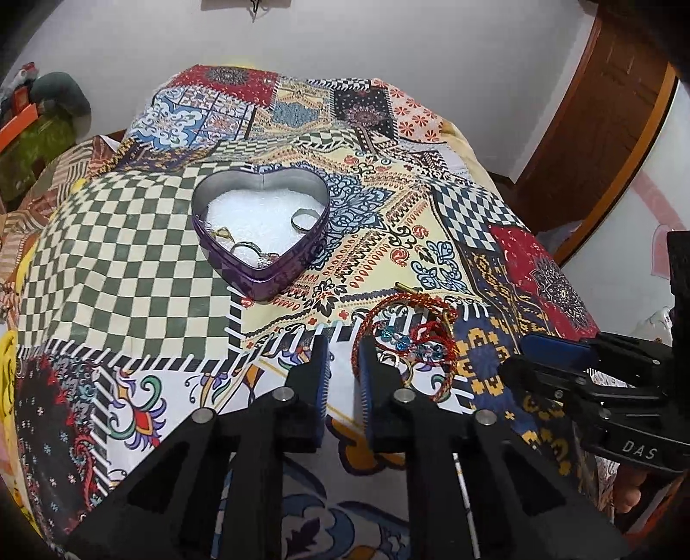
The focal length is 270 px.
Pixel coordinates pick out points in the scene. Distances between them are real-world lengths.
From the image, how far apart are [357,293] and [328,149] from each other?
8.93 inches

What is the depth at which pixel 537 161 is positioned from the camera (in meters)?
1.485

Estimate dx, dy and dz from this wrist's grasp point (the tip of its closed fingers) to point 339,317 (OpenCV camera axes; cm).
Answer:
(-0.3, -1.4, 0.6)

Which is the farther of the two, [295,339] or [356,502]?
[295,339]

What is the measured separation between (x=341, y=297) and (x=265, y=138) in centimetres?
34.4

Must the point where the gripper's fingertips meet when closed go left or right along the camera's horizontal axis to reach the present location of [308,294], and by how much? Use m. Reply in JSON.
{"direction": "left", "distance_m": 0.022}

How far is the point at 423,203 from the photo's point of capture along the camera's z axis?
0.723 feet

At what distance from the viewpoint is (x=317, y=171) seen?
0.249 meters

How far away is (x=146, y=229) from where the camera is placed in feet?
0.545

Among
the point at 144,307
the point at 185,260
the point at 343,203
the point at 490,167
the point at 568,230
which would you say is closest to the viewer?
the point at 144,307

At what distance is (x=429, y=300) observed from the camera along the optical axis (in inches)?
5.78

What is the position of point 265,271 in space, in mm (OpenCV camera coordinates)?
(-45, -4, 145)

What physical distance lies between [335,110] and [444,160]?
277mm

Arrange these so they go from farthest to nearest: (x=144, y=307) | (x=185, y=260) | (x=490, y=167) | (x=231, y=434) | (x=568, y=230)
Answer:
(x=490, y=167)
(x=568, y=230)
(x=185, y=260)
(x=144, y=307)
(x=231, y=434)

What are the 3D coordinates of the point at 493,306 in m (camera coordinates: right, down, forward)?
(0.107, 0.021, 0.170)

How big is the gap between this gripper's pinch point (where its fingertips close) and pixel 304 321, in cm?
2.6

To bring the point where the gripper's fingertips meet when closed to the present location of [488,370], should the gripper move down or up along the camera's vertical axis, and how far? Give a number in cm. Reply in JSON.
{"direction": "down", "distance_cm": 1.8}

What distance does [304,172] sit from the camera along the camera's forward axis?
19.6cm

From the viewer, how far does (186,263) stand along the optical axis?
0.166 m

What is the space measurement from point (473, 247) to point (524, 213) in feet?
6.325

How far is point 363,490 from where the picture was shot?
0.081 meters

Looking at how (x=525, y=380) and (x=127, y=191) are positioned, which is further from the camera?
(x=127, y=191)

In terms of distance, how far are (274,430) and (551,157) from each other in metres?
2.176

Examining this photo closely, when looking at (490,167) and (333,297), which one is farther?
(490,167)

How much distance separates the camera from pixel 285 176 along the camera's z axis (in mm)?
196

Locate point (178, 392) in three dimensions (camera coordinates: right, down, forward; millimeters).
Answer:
(-89, 61, 111)

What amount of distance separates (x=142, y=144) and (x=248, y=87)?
12.13 inches
